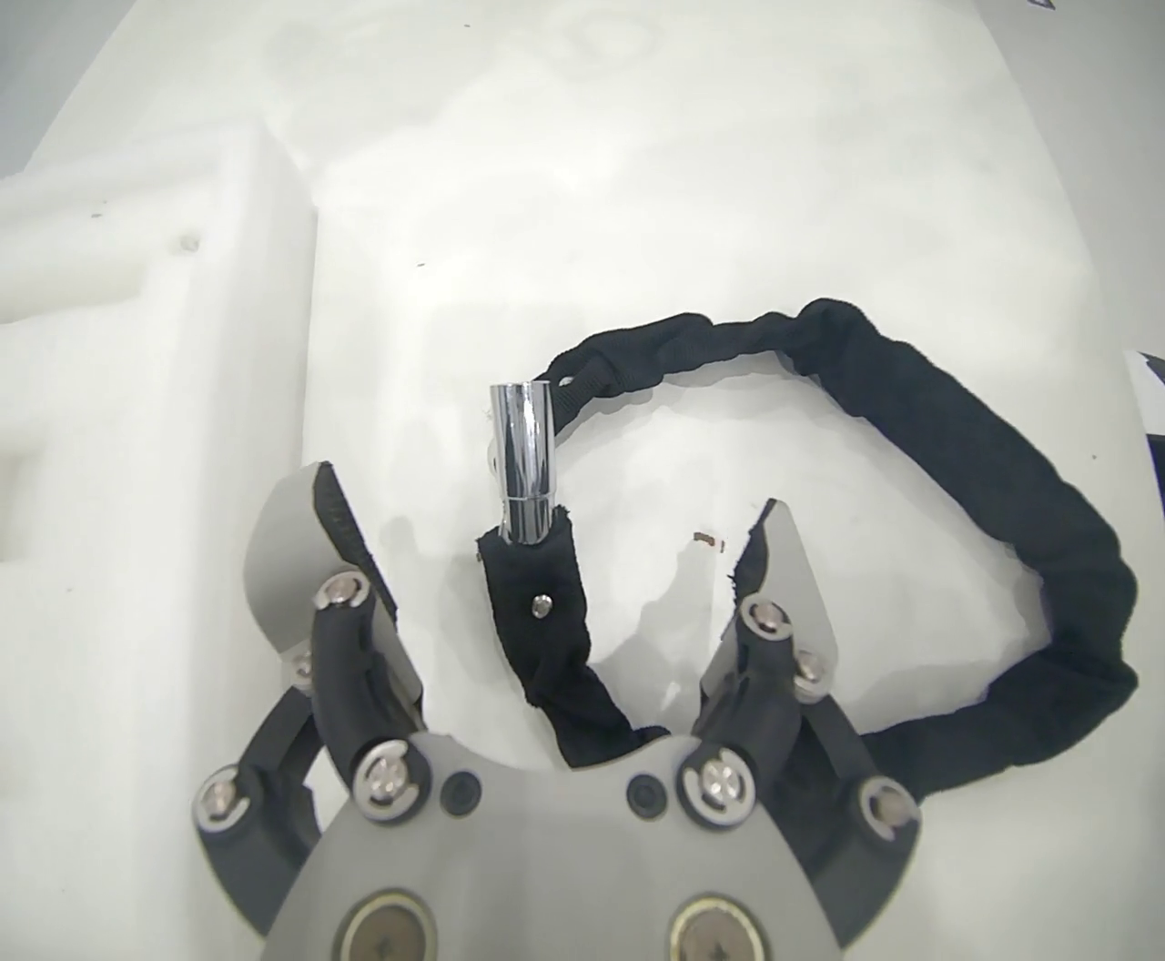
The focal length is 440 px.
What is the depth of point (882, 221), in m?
0.198
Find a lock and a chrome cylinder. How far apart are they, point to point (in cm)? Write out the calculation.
Lock: pixel (1003, 473), depth ~ 14.0 cm
Chrome cylinder: pixel (521, 453), depth ~ 12.6 cm
Difference across the image ~ 16.3 cm
Depth difference = 14.0 - 12.6 = 1.4 cm
Total distance = sqrt(difference across the image**2 + depth difference**2) = sqrt(16.3**2 + 1.4**2) = 16.4 cm
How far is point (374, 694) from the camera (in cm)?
7.6
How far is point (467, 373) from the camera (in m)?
0.175
